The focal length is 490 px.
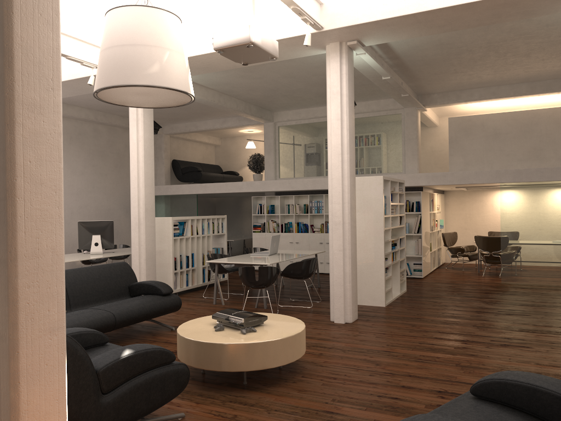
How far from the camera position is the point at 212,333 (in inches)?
229

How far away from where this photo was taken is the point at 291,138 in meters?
16.3

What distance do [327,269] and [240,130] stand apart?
25.2 ft

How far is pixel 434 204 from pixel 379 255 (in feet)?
21.7

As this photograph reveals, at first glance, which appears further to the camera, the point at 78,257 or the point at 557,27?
the point at 78,257

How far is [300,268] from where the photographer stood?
10114 mm

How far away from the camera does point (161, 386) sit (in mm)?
4471

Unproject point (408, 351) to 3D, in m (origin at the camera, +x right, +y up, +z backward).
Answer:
(1.83, -2.00, -6.91)

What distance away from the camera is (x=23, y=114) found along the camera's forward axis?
3027 millimetres

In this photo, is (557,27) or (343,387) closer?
(343,387)

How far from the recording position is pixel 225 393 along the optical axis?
5428 millimetres

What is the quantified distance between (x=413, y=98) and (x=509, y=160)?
3.44 m

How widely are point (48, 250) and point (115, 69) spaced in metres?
3.75

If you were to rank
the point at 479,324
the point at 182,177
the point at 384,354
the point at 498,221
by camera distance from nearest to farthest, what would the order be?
the point at 384,354
the point at 479,324
the point at 498,221
the point at 182,177

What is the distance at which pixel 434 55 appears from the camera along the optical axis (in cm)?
1056

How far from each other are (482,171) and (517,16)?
18.7 ft

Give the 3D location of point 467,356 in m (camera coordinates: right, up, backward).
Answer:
(2.55, -1.99, -6.64)

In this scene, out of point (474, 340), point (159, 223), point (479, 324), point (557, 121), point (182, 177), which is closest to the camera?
point (474, 340)

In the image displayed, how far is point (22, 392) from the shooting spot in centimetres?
299

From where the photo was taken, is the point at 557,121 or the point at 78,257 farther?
the point at 557,121

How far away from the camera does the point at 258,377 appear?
593cm

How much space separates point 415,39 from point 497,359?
6.15m

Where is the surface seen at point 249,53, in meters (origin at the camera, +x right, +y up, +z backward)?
(-0.39, 1.96, -6.05)
